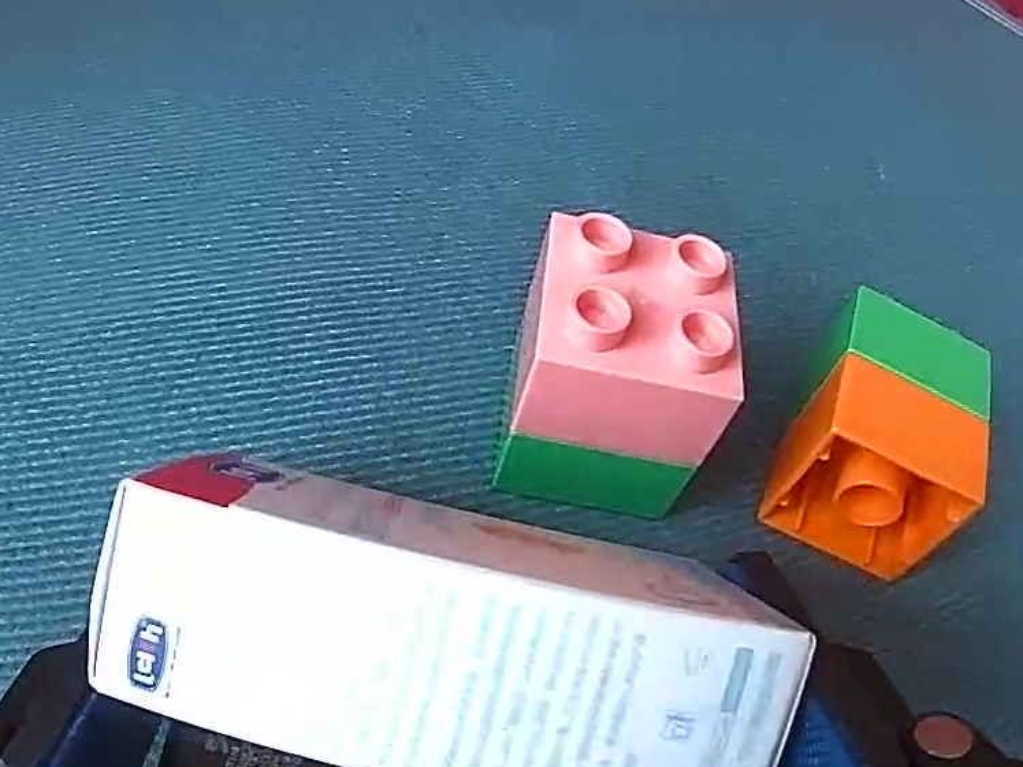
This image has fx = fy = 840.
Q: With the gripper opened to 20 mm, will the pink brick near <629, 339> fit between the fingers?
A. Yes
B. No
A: B
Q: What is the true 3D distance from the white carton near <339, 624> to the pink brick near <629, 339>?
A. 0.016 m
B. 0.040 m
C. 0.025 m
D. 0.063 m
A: D
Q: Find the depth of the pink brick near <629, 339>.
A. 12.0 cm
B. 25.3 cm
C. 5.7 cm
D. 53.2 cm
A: A
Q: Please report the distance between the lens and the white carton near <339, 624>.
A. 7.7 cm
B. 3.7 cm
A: A
